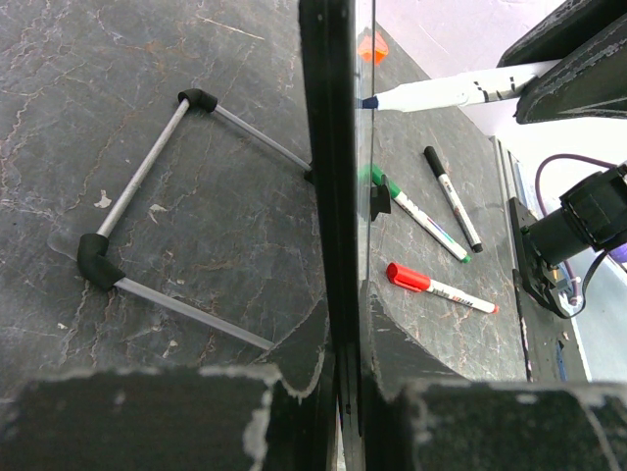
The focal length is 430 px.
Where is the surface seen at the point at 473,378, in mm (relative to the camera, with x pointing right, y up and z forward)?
(125, -111, 318)

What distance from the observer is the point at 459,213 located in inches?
17.95

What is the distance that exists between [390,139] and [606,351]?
416 mm

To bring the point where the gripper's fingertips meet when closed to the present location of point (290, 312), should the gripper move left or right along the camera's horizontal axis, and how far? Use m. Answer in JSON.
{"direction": "left", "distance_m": 0.025}

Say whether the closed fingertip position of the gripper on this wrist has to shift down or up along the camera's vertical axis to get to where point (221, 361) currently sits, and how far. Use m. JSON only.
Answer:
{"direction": "down", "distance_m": 0.040}

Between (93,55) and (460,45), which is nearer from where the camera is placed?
(93,55)

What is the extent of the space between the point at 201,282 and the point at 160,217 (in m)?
0.040

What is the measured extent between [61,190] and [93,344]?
73mm

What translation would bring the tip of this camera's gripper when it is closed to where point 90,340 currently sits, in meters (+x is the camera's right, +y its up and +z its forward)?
(-0.100, -0.022, 0.026)

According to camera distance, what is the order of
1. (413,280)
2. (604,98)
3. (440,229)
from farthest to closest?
(440,229) > (413,280) > (604,98)

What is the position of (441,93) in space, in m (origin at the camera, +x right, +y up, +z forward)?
(0.039, 0.043, 0.125)

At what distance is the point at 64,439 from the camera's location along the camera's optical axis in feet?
0.116

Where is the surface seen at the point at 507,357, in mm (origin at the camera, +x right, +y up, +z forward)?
(176, -111, 367)

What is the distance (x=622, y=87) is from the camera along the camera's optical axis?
5.19 inches

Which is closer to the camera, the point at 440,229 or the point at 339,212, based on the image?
the point at 339,212

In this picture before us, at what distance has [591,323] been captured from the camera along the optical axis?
1.816ft

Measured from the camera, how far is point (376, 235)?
1.116 feet

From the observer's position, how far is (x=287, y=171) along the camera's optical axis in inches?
12.29

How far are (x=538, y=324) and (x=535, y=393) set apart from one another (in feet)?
1.570

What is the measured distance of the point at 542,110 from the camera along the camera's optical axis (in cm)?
13.2

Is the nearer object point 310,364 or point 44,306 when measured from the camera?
point 310,364

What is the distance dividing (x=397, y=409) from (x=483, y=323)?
37.6 cm

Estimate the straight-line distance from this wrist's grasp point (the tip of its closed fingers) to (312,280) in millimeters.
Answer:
120

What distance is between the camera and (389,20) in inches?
27.38

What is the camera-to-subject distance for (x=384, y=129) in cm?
46.3

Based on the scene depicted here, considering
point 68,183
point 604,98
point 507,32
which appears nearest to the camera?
point 604,98

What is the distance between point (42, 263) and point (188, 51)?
19.9 cm
